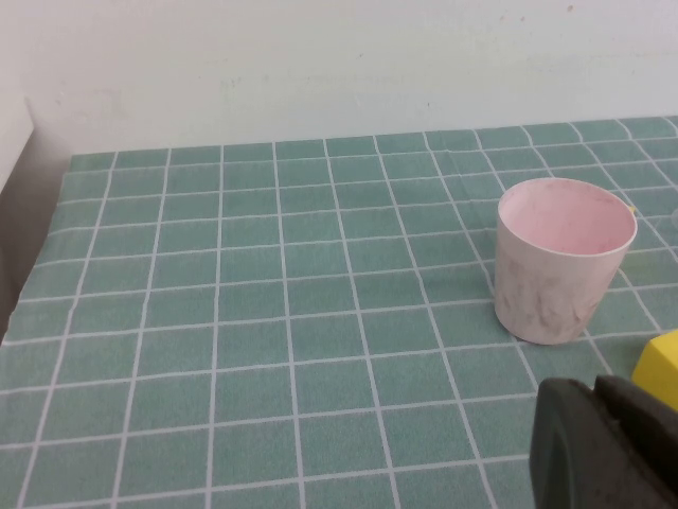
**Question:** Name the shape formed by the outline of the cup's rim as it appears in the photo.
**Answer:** An oval.

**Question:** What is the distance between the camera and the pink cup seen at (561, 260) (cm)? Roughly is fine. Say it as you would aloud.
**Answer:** Thirty-seven centimetres.

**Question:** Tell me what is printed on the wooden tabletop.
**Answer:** The surface isn't wooden; it's green with a pale grid.

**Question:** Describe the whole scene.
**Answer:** A green surface marked with pale grid lines stretches back to a plain, light wall. A pale pink cup stands upright toward the right, with its open top visible. At the lower right, a dark gripper part and a bright yellow object are partly in view.

